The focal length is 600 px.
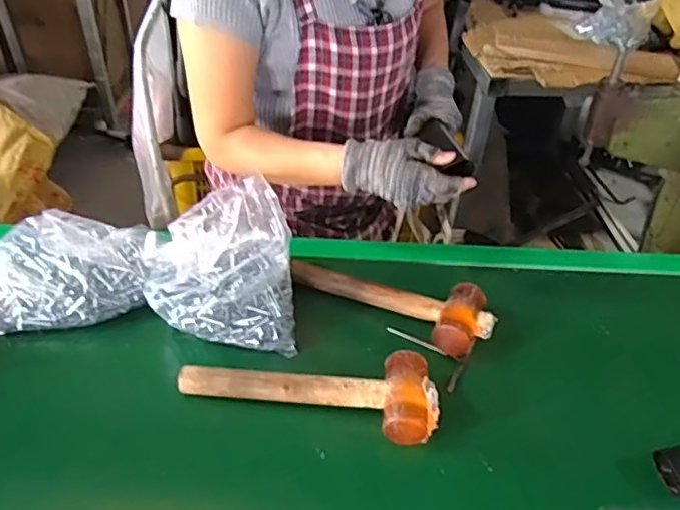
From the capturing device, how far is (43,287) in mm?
734

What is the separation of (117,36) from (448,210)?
5.334ft

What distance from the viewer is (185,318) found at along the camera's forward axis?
0.697 meters

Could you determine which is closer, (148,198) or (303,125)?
(303,125)

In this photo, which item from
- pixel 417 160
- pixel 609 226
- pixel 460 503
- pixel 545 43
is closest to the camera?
pixel 460 503

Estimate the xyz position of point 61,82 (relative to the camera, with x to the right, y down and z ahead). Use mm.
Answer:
(-1029, -637, 2224)

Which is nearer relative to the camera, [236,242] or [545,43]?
[236,242]

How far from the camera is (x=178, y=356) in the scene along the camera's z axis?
0.738 meters

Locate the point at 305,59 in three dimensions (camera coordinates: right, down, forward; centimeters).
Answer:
(-4.4, -25.4, 78.3)

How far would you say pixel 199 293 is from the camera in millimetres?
703

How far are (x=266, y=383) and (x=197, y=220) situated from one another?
0.674ft

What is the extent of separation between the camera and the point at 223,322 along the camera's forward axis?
712 mm

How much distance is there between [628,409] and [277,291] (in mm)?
433

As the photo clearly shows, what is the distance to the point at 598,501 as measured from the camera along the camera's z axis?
606 millimetres

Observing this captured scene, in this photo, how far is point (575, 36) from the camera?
1467mm

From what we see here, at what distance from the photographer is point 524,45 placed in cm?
137.9

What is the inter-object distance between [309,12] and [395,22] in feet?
0.437

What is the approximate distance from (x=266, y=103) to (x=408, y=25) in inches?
8.95

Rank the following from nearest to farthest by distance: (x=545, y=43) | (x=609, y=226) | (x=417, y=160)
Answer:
(x=417, y=160) < (x=545, y=43) < (x=609, y=226)

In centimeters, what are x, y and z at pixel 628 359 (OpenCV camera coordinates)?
(35.5, 12.9, 74.1)

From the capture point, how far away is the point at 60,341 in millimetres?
744

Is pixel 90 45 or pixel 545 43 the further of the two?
pixel 90 45

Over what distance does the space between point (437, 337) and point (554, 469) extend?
192 mm
